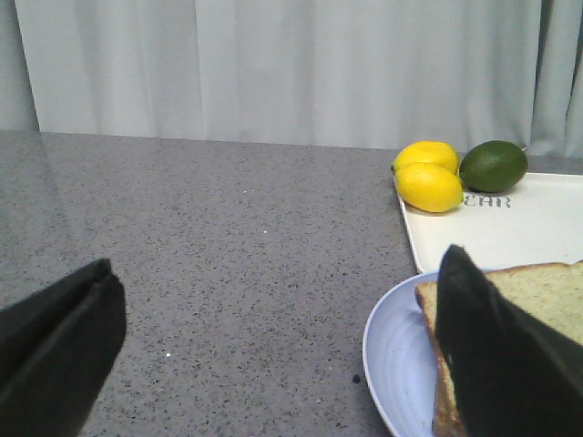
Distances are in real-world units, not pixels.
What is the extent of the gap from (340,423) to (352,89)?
0.518m

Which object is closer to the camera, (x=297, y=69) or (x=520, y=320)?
(x=520, y=320)

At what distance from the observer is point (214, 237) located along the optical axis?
1.613 feet

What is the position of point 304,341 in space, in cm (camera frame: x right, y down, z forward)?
(1.0, 11.5, 35.8)

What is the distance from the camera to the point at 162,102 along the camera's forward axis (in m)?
0.723

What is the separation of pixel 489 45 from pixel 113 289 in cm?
68.6

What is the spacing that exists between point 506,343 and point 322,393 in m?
0.264

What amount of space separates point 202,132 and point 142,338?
1.454ft

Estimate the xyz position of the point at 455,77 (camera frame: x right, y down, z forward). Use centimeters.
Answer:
(24.6, -18.1, 67.6)

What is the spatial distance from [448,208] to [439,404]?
285 mm

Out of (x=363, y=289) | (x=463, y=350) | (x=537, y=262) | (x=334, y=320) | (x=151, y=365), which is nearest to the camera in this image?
(x=463, y=350)

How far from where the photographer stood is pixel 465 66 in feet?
2.185

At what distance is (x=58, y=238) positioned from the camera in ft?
1.586

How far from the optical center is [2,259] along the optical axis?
449mm

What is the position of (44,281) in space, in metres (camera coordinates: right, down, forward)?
(-0.231, 0.078, 0.419)

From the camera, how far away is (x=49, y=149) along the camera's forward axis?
70.5 cm

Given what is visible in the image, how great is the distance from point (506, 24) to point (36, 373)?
0.711m

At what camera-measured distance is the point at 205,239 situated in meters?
0.486

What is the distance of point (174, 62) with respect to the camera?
0.688 meters

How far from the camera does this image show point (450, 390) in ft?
0.947

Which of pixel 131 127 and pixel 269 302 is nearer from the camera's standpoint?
pixel 269 302

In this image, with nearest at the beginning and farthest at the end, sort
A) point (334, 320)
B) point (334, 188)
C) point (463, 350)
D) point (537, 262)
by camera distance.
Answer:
1. point (463, 350)
2. point (334, 320)
3. point (537, 262)
4. point (334, 188)
